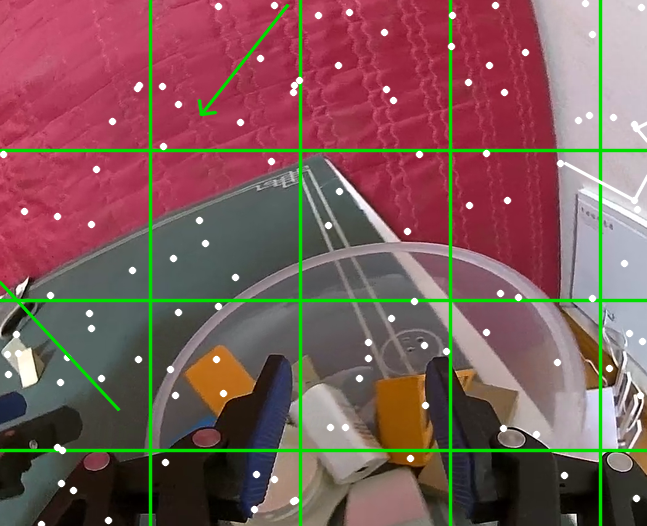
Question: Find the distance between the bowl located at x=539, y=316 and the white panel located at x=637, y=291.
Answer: 67.3 cm

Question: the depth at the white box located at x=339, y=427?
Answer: 14.9 cm

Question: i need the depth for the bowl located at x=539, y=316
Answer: 17.1 cm

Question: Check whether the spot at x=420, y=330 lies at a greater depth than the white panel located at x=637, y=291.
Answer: No

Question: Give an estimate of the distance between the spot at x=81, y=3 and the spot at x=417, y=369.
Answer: 73.2 cm

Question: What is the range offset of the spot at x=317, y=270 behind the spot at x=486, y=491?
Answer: 21.4 cm

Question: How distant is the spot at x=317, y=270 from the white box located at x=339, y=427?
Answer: 14.0 cm

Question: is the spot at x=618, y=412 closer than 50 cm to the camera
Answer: No

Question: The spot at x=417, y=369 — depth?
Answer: 20.6 cm

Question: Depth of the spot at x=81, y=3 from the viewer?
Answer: 43.7 cm

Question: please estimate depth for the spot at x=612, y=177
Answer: 58.5 cm

